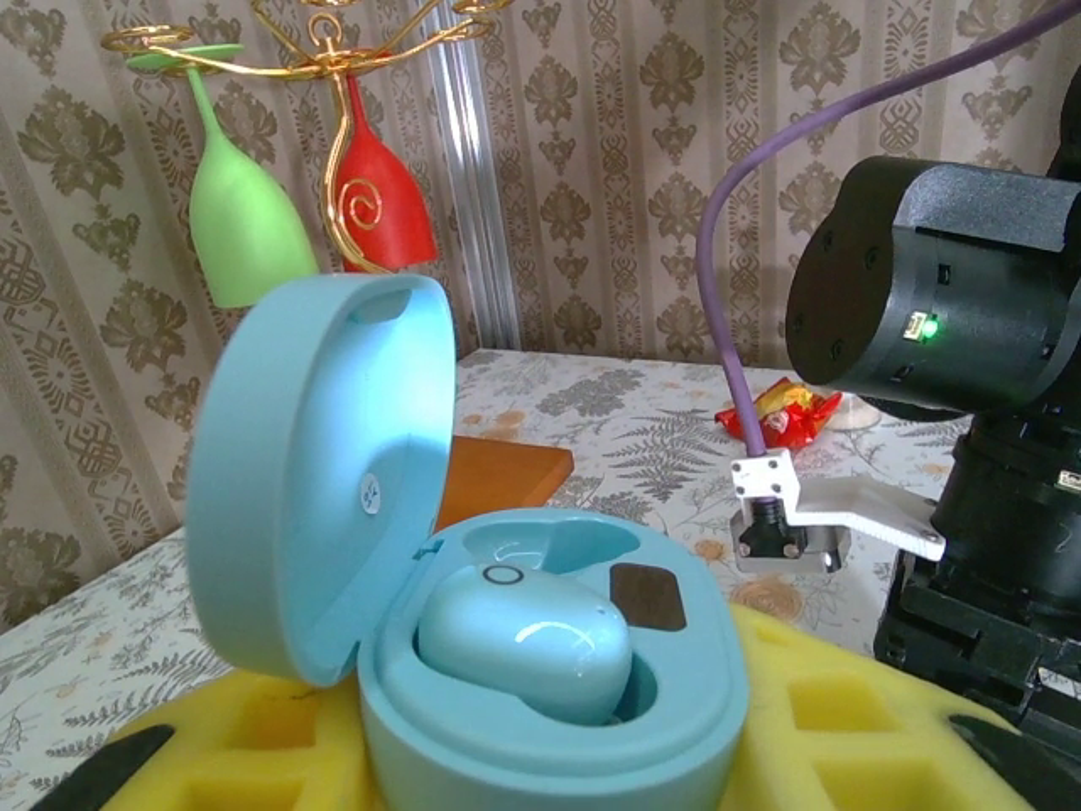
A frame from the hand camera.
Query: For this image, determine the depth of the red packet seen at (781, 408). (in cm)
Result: 51.1
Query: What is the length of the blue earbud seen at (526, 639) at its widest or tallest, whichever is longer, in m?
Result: 0.021
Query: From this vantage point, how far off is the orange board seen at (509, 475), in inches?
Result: 20.2
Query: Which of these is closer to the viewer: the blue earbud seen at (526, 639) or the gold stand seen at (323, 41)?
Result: blue earbud
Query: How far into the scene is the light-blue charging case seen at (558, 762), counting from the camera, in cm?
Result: 5.0
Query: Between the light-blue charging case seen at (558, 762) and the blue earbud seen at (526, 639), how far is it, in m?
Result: 0.011
